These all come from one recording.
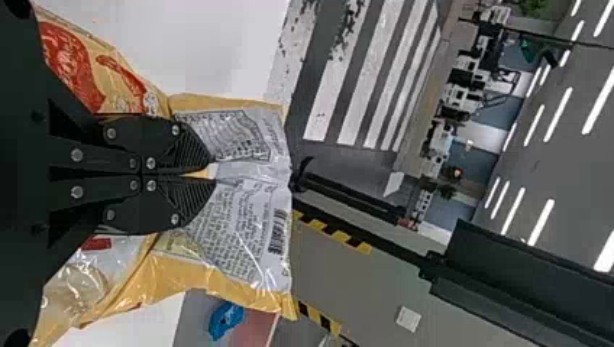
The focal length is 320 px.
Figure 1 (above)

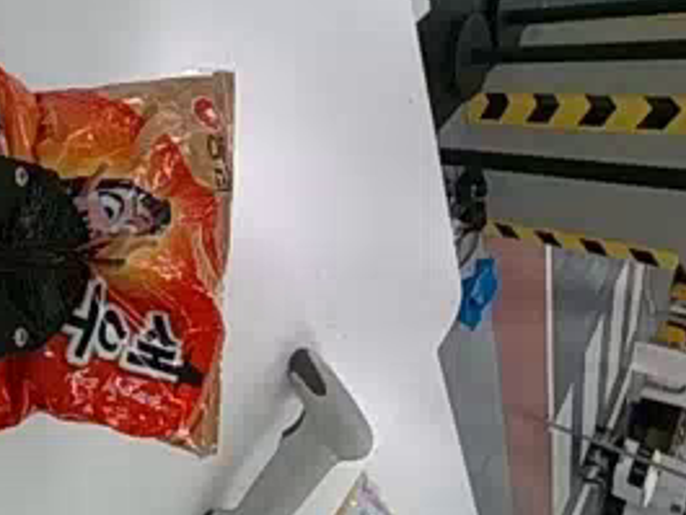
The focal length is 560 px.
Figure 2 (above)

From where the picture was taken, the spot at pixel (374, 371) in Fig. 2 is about 0.6 m away.
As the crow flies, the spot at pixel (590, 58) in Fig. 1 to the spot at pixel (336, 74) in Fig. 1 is 6.9 m.
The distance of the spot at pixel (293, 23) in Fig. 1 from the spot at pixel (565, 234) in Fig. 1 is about 4.6 m.
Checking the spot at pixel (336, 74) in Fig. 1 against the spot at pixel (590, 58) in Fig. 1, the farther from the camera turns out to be the spot at pixel (590, 58) in Fig. 1.
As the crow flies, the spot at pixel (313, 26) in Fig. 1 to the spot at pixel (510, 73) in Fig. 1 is 10.5 m.
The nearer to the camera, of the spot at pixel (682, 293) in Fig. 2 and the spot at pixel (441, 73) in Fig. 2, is the spot at pixel (441, 73) in Fig. 2.
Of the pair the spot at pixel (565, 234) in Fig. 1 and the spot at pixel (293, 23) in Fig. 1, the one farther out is the spot at pixel (565, 234) in Fig. 1.
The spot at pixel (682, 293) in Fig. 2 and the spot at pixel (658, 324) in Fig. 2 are 0.9 m apart.
